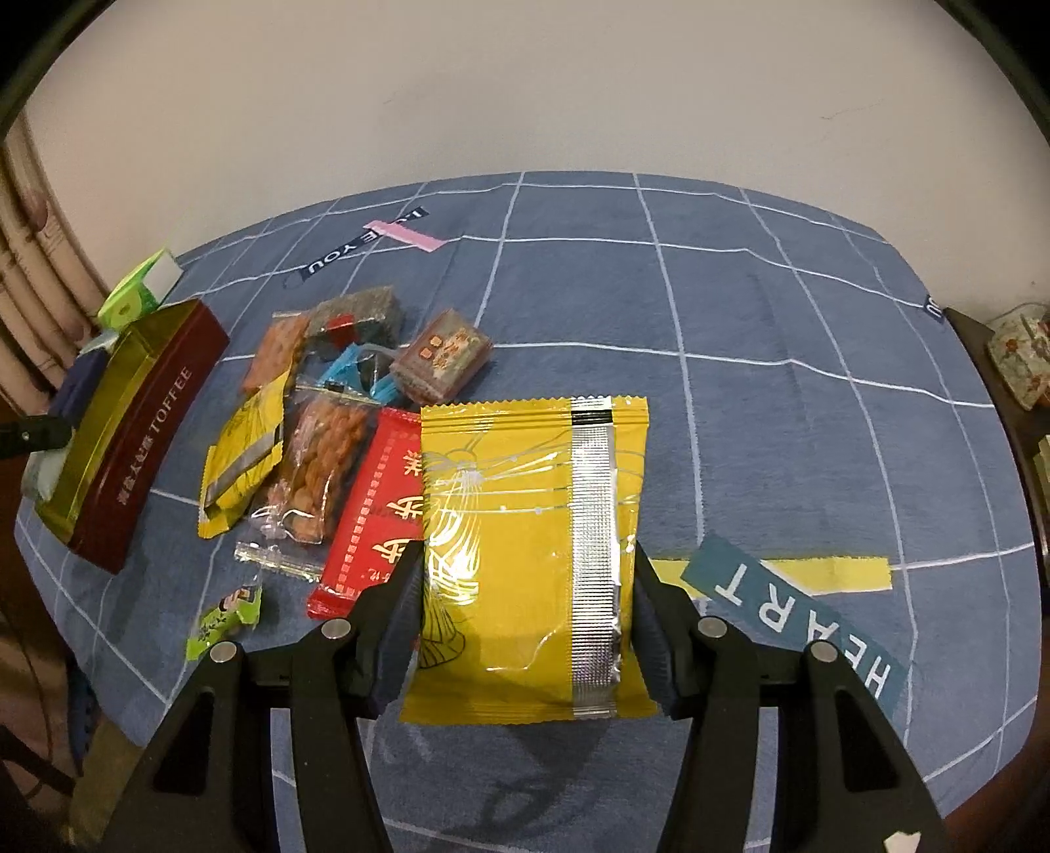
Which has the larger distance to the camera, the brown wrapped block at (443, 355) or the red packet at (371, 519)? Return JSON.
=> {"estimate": "brown wrapped block"}
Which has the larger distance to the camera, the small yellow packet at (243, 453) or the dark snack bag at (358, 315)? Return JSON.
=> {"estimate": "dark snack bag"}
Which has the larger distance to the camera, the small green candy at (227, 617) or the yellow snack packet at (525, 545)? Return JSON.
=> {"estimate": "small green candy"}
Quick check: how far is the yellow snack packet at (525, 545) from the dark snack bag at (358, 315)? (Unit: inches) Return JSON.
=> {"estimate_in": 8}
